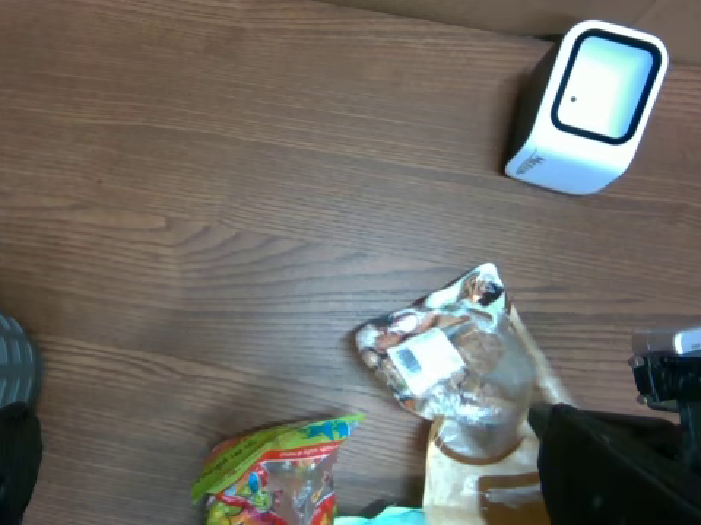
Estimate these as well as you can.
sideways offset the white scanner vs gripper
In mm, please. 255 right
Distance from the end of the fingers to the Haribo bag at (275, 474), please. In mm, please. 289
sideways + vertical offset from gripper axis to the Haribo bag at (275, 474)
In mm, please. 6 left, 227 down
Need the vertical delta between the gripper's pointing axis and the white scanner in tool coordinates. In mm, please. 17 up
